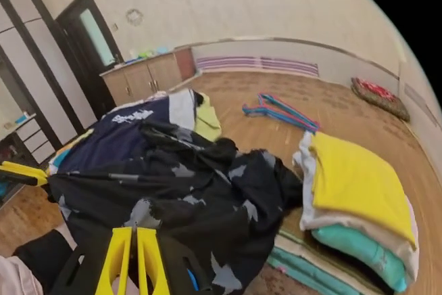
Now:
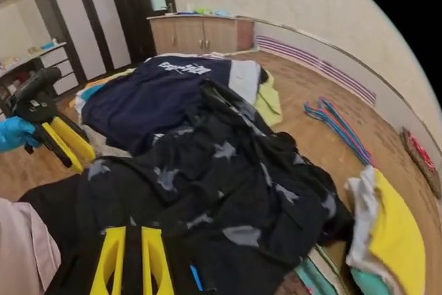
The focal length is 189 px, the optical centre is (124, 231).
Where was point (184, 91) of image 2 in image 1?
[132, 139]
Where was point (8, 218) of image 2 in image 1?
[2, 268]
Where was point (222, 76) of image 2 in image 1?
[163, 113]
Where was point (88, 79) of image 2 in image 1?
[63, 144]
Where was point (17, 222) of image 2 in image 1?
[9, 269]
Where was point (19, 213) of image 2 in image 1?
[10, 263]
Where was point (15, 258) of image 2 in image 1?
[8, 292]
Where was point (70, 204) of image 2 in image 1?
[50, 253]
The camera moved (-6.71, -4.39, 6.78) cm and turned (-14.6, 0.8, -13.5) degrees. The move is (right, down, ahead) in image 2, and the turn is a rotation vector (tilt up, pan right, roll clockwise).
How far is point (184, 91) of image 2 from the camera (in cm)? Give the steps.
Same point in image 1: (132, 139)
Lens distortion: too large to triangulate
Estimated depth ≈ 48.4 cm
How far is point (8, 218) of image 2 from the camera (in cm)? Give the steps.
Same point in image 1: (2, 268)
Lens distortion: too large to triangulate
Estimated depth ≈ 21.5 cm
